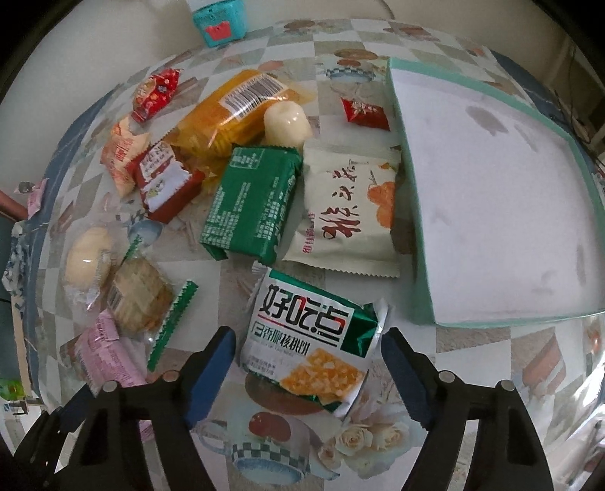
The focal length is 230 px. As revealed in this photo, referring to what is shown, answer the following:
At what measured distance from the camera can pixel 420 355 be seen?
0.261 ft

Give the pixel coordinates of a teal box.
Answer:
(219, 18)

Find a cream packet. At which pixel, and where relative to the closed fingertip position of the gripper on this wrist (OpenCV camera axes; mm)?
(352, 211), offset (23, -66, -9)

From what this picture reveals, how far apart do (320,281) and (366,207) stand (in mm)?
49

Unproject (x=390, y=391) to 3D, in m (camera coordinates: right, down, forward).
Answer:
(0.048, 0.073, 0.114)

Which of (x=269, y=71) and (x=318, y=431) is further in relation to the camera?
(x=269, y=71)

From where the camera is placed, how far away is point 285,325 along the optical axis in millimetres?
105

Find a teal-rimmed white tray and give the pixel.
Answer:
[416,295]

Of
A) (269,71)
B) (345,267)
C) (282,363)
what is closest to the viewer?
(282,363)

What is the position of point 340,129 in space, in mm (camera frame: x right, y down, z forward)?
(26, -107, 158)

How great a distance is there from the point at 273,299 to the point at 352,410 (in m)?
0.080

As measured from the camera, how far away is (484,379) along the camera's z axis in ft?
0.348

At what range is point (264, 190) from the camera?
0.405 feet

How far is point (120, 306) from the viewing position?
0.399ft

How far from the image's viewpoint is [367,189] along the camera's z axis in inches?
4.85

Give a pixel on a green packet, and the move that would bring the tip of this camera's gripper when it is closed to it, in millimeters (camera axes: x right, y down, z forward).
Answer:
(249, 201), offset (-33, -73, -6)

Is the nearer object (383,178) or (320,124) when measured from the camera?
(383,178)

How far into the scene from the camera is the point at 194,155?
0.139 metres

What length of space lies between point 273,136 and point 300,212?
0.184 ft

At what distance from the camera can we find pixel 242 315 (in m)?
0.134

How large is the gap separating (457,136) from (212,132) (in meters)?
0.195
